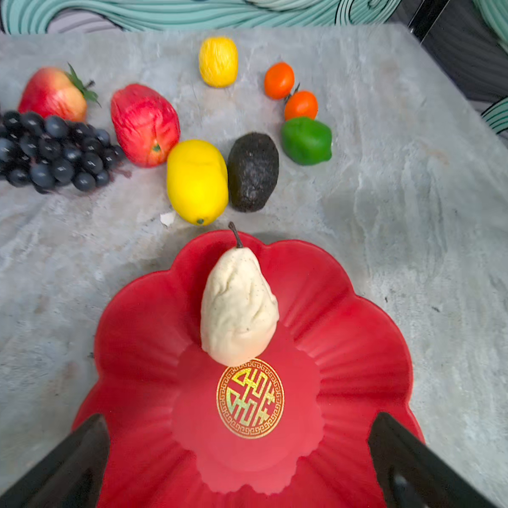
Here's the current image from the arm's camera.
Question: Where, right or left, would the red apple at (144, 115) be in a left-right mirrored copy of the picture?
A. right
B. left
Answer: A.

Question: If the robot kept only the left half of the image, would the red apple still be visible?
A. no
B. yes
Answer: B.

